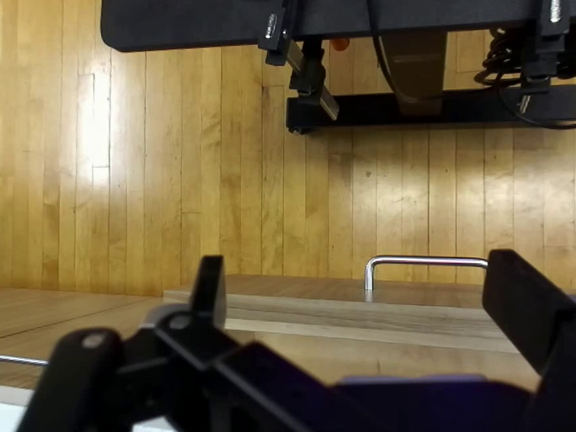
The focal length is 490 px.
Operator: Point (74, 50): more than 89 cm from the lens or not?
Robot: Yes.
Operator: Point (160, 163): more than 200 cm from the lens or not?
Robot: No.
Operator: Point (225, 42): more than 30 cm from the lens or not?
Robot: Yes.
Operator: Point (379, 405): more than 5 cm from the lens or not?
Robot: Yes.
